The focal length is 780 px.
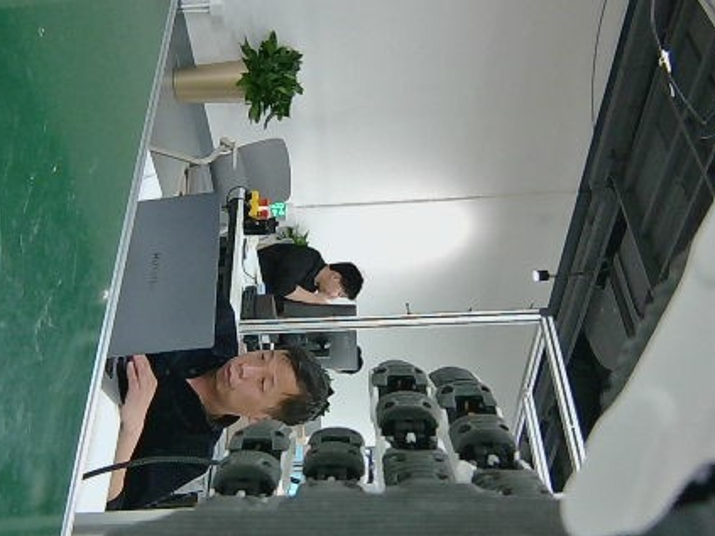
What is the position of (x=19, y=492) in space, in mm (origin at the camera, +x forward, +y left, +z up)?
(360, 158, -105)

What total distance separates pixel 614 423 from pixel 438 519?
24 mm

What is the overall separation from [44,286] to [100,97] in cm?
17.7

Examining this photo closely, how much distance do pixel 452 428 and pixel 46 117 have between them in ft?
1.075

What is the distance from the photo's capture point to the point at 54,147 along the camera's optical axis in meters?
0.440

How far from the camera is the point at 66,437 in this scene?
423mm

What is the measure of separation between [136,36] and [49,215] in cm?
26.2

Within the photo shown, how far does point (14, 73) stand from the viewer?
1.312 ft

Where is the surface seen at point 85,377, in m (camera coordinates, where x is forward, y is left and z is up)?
(0.456, 0.160, -0.065)

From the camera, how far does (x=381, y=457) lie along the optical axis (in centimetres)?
20.4

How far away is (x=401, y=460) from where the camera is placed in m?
0.185

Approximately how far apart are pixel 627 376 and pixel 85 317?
1.410ft

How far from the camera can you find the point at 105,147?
532mm

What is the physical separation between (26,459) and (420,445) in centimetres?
25.1

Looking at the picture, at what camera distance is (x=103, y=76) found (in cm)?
54.3

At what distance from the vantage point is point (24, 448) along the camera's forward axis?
369 mm

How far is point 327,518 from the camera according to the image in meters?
0.087

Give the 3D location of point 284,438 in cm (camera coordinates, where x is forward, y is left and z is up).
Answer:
(23.0, 2.1, -5.0)
